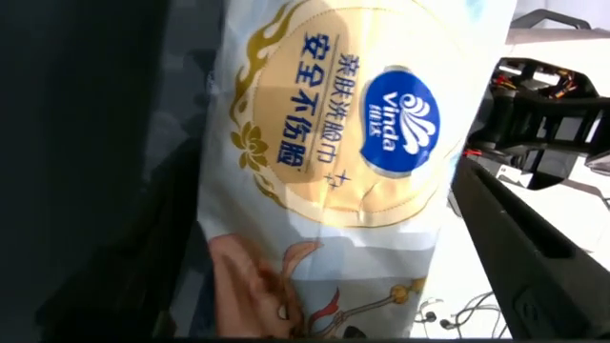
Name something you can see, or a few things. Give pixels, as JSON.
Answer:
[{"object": "pack", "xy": [335, 143]}]

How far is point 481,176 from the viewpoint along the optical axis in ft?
0.36

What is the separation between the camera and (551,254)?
8.7 cm

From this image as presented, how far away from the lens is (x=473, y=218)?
112 millimetres

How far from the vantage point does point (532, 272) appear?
0.277 ft

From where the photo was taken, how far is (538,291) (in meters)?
0.08

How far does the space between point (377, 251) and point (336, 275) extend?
0.01m

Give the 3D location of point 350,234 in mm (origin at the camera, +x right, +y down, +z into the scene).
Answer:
(12, 16, 85)

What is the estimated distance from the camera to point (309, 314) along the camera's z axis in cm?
8.9

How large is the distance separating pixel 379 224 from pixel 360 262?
0.040ft

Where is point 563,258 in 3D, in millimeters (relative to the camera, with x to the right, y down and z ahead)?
(68, 21, 83)

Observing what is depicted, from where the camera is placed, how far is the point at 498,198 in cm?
10.2

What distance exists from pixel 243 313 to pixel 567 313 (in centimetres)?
8.1

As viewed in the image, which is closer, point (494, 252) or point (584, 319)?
point (584, 319)

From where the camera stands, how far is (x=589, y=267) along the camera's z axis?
80 millimetres
